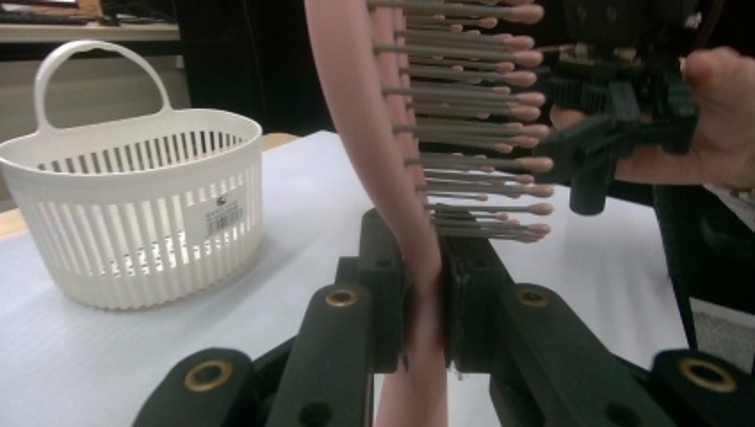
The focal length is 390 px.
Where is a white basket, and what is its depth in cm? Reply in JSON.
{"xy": [134, 189], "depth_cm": 21.3}
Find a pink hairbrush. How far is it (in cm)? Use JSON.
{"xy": [437, 102], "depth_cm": 7.2}
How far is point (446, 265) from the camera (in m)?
0.085
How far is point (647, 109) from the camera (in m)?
0.207
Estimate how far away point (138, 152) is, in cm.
30.4
